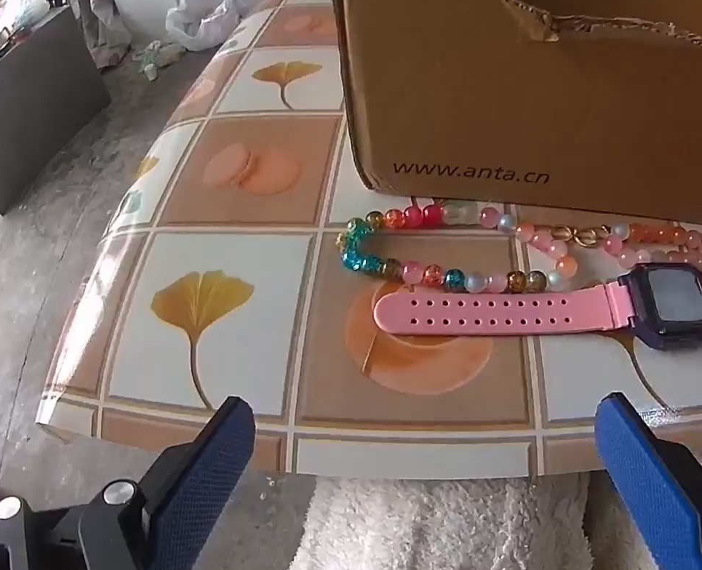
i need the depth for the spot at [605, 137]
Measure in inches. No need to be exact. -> 7
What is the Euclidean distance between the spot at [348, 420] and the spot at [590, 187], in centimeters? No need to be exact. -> 17
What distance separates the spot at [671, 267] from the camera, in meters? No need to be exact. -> 0.18
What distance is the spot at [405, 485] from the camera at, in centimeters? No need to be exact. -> 16
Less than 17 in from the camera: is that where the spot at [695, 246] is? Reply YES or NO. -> YES.
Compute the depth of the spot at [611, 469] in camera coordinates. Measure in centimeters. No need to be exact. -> 9
